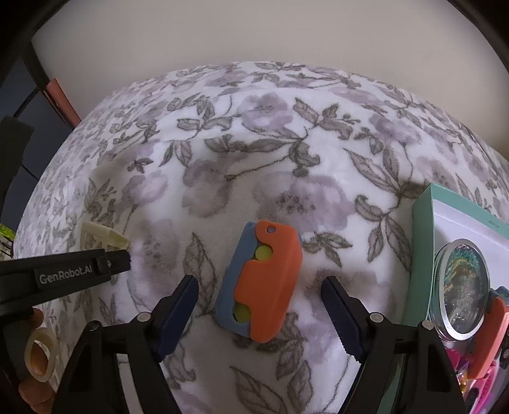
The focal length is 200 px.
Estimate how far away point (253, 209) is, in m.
0.148
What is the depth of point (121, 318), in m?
0.123
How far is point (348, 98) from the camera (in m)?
0.195
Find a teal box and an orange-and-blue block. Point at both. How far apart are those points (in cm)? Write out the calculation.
Teal box: pixel (424, 242), depth ≈ 9.7 cm
Orange-and-blue block: pixel (262, 281), depth ≈ 10.5 cm
Difference across the image ≈ 11.2 cm
Depth difference = 10.5 − 9.7 = 0.8 cm
Straight-line distance = √(difference across the image² + depth difference²) = √(11.2² + 0.8²) = 11.2 cm
